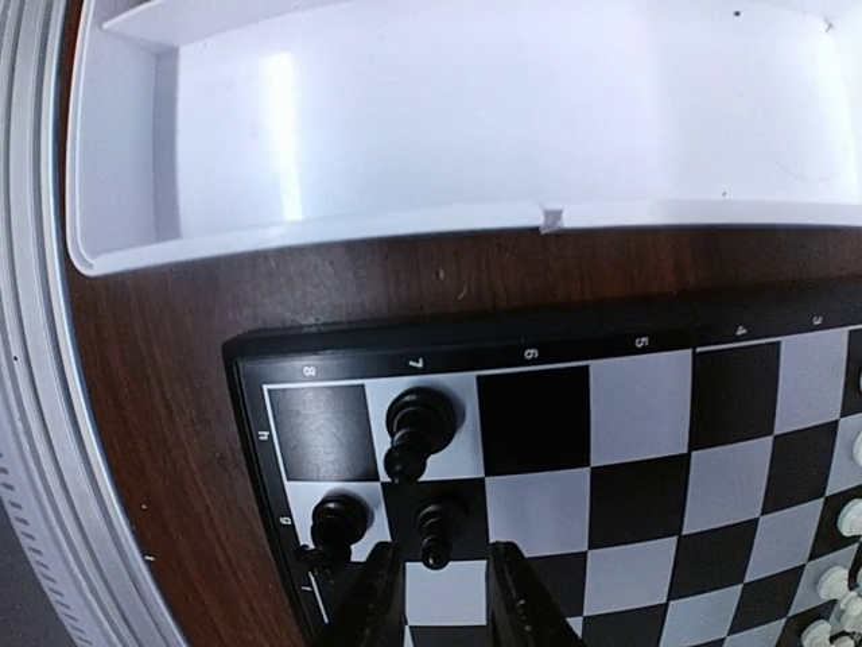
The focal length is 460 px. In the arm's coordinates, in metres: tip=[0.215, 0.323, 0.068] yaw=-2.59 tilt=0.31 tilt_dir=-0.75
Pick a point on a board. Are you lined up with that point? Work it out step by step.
Board: at (656, 445)
Going straight down, the gripper lands at: (455, 489)
Error right in the image ~ 0.061 m
Error up in the image ~ 0.013 m
Image right, in the arm's axes = (cos(yaw), sin(yaw)) = (cos(-2.59), sin(-2.59)) = (-0.852, -0.524)
Image up, in the arm's axes = (-sin(yaw), cos(yaw)) = (0.524, -0.852)
Move = error right * image right + error up * image up = 0.061 * (-0.852, -0.524) + 0.013 * (0.524, -0.852) = (-0.045, -0.043) m
Goal = tip + move = (0.215, 0.323) + (-0.045, -0.043) = (0.170, 0.280) m
Length of the move = sqrt((-0.045)**2 + (-0.043)**2) = 0.062 m
Lined up (within 0.02 m)? 0.062 >= 0.02, so no
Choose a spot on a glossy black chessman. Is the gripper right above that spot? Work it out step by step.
Glossy black chessman: at (420, 417)
Going straight down, the gripper lands at: (455, 489)
Error right in the image ~ -0.008 m
Error up in the image ~ 0.025 m
Image right, in the arm's axes = (cos(yaw), sin(yaw)) = (cos(-2.59), sin(-2.59)) = (-0.852, -0.524)
Image up, in the arm's axes = (-sin(yaw), cos(yaw)) = (0.524, -0.852)
Move = error right * image right + error up * image up = -0.008 * (-0.852, -0.524) + 0.025 * (0.524, -0.852) = (0.020, -0.017) m
Goal = tip + move = (0.215, 0.323) + (0.020, -0.017) = (0.235, 0.306) m
Length of the move = sqrt(0.020**2 + (-0.017)**2) = 0.026 m
Lined up (within 0.02 m)? 0.026 >= 0.02, so no
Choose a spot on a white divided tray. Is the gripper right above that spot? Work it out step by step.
White divided tray: at (240, 124)
Going straight down, the gripper lands at: (455, 489)
Error right in the image ~ -0.069 m
Error up in the image ~ 0.115 m
Image right, in the arm's axes = (cos(yaw), sin(yaw)) = (cos(-2.59), sin(-2.59)) = (-0.852, -0.524)
Image up, in the arm's axes = (-sin(yaw), cos(yaw)) = (0.524, -0.852)
Move = error right * image right + error up * image up = -0.069 * (-0.852, -0.524) + 0.115 * (0.524, -0.852) = (0.119, -0.062) m
Goal = tip + move = (0.215, 0.323) + (0.119, -0.062) = (0.334, 0.261) m
Length of the move = sqrt(0.119**2 + (-0.062)**2) = 0.134 m
Lined up (within 0.02 m)? 0.134 >= 0.02, so no
